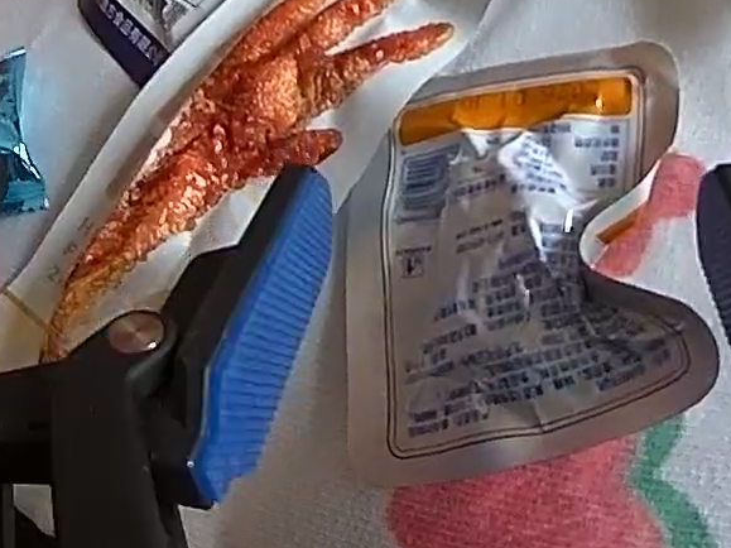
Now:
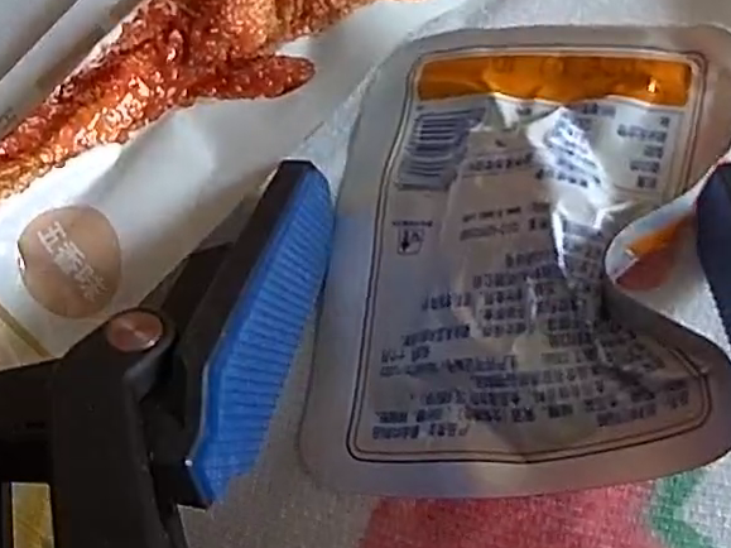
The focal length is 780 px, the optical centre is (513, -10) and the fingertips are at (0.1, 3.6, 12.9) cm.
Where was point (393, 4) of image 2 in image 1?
[397, 67]
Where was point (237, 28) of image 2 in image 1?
[270, 113]
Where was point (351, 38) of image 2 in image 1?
[366, 104]
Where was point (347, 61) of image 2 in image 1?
[366, 124]
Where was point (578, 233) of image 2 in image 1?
[553, 232]
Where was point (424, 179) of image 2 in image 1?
[418, 211]
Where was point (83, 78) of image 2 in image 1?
[147, 181]
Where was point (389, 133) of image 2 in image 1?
[381, 177]
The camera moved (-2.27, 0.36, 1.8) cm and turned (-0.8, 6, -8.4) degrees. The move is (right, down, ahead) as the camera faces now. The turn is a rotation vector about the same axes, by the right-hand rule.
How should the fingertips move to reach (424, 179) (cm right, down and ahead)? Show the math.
Same point in image 1: (418, 211)
Lens distortion: small
Corrected for the turn = (418, 211) rotated by (0.8, -6, 8.4) degrees = (303, 181)
Disparity in x = 303 - 424 = -121 px
Pixels from centre = 303 - 513 = -210 px
Depth = (focal length * move right - pixels from centre * move ahead) / disparity = (780 * (-2.27) - (-210) * 1.8) / (-121) = (-1770.6 - (-378)) / (-121) = -1392.6 / (-121) = 11.5 cm
Right of the camera = (x - centre x) * depth / focal length = (424 - 513) * 11.5 / 780 = -1.3 cm
Down from the camera = (y - centre y) * depth / focal length = (179 - (-10)) * 11.5 / 780 = 2.8 cm
Offset = (right, down, depth) - fingertips = (-1.3, 2.8, 11.5) - (0.1, 3.6, 12.9) = (-1.4, -0.8, -1.4) cm
Between the fingers? maybe
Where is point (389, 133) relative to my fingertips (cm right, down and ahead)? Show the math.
Same point in image 1: (381, 177)
Lens distortion: small
Corrected for the turn = (381, 177) rotated by (0.8, -6, 8.4) degrees = (270, 142)
Disparity in x = 270 - 389 = -119 px
Pixels from centre = 270 - 513 = -243 px
Depth = (focal length * move right - pixels from centre * move ahead) / disparity = (780 * (-2.27) - (-243) * 1.8) / (-119) = (-1770.6 - (-437.4)) / (-119) = -1333.2 / (-119) = 11.2 cm
Right of the camera = (x - centre x) * depth / focal length = (389 - 513) * 11.2 / 780 = -1.8 cm
Down from the camera = (y - centre y) * depth / focal length = (133 - (-10)) * 11.2 / 780 = 2.1 cm
Offset = (right, down, depth) - fingertips = (-1.8, 2.1, 11.2) - (0.1, 3.6, 12.9) = (-1.9, -1.5, -1.7) cm
Between the fingers? no
